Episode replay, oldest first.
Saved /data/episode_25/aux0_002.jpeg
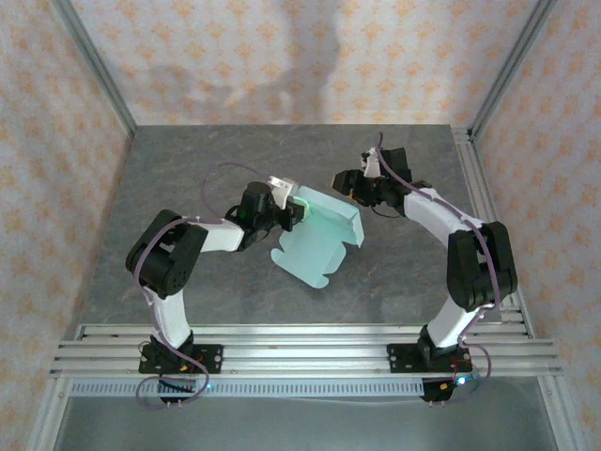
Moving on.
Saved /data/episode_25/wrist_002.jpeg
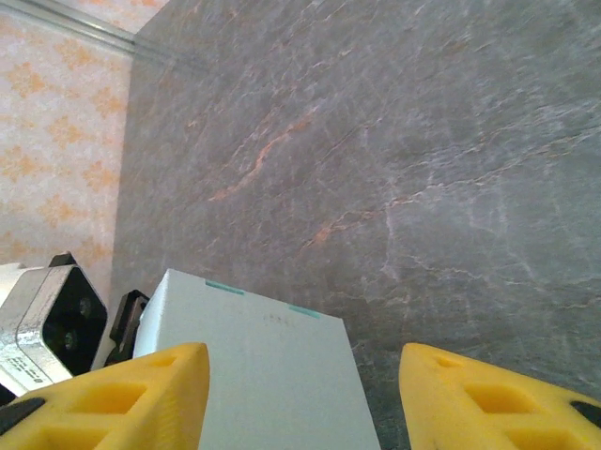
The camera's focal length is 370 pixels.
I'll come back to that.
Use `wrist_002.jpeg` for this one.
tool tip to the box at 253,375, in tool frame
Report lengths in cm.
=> Left: 2.1 cm, down: 4.9 cm, forward: 3.8 cm.
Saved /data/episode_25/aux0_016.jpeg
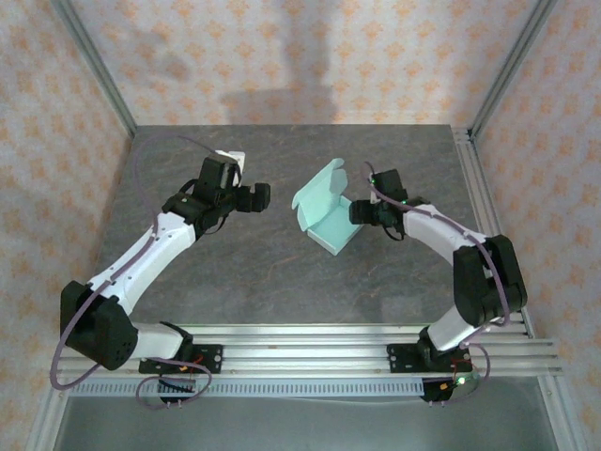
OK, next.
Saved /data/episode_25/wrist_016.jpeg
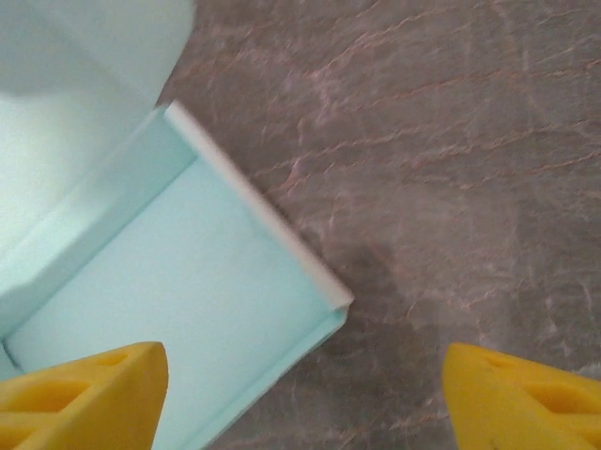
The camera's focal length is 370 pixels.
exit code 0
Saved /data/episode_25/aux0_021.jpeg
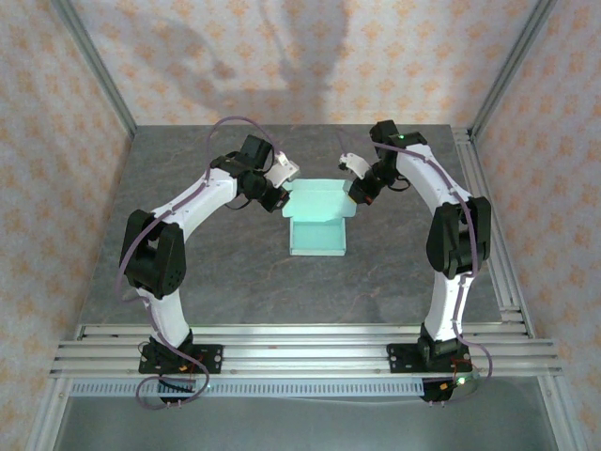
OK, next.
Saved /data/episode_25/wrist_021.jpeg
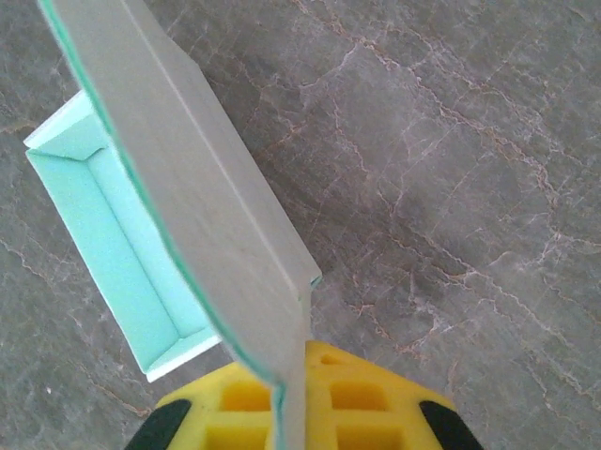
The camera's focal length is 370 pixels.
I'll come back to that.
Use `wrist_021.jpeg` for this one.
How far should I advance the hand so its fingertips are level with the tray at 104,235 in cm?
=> 12.9 cm.
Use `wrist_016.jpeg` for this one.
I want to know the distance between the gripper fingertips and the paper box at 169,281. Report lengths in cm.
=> 10.3 cm.
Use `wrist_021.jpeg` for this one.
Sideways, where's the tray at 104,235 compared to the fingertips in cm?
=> Left: 12.3 cm.
